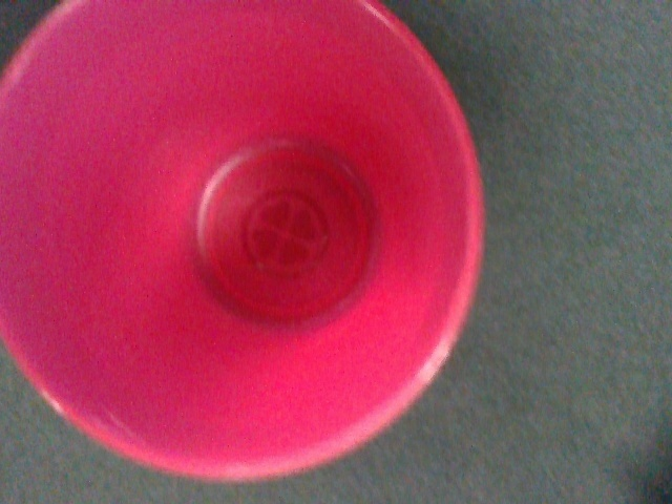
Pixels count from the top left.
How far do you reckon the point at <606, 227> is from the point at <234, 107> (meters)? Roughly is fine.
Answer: ~0.11 m
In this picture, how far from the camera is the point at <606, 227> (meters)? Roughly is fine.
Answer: ~0.18 m
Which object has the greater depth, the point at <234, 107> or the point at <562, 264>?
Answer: The point at <562, 264>
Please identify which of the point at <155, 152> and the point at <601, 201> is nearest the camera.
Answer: The point at <155, 152>
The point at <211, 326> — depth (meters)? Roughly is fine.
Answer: ~0.16 m
